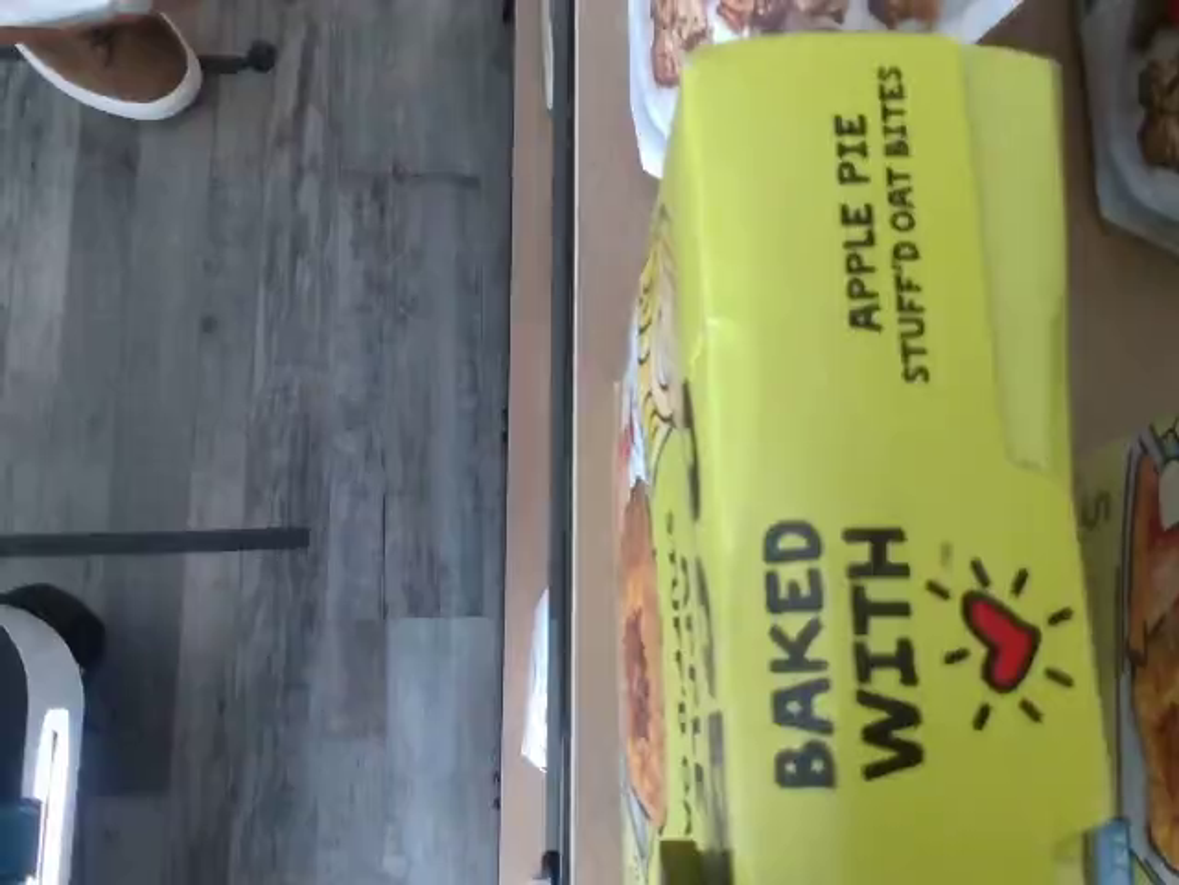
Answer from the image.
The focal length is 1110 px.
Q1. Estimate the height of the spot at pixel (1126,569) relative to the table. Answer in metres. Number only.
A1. 0.030

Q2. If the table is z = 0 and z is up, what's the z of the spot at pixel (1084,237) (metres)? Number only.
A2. 0.000

